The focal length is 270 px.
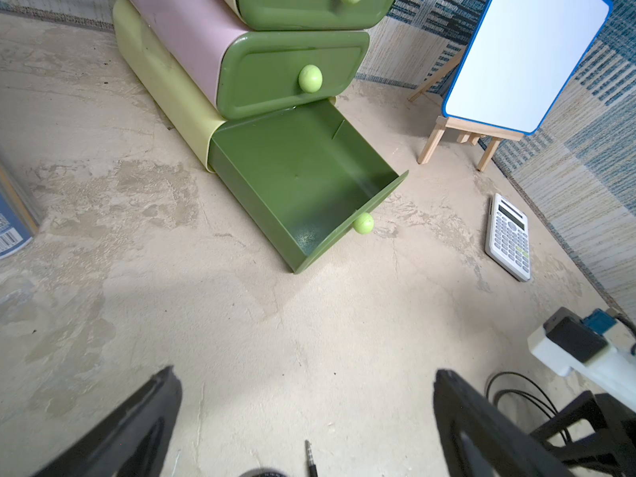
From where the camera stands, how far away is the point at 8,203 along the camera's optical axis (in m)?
0.17

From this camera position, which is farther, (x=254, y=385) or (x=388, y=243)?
(x=388, y=243)

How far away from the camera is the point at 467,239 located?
44.0 centimetres

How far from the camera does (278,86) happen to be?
0.24m

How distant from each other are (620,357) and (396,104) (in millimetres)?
517

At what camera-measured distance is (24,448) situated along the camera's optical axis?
152mm

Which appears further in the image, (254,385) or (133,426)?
(254,385)

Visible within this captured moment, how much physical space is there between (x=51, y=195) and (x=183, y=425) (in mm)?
209

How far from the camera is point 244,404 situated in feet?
0.68

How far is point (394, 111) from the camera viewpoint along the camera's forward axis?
1.855ft

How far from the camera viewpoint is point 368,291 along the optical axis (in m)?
0.31

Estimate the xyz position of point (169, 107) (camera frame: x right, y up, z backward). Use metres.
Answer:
(-0.156, 0.129, -0.273)

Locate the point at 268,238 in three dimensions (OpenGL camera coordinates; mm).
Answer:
(-51, 0, -269)

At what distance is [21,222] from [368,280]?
30.7cm

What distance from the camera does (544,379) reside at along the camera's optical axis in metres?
0.35

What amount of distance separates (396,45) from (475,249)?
43.7cm

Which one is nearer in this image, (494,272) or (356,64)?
(356,64)
